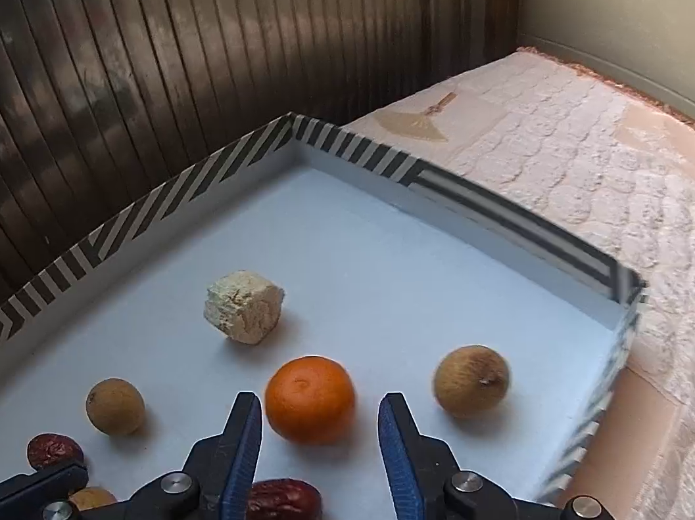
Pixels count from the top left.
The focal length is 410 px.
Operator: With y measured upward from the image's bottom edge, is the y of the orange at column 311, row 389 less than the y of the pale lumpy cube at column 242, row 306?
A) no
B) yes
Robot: B)
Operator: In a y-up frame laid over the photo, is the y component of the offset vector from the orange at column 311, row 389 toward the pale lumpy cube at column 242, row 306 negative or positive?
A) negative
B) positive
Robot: B)
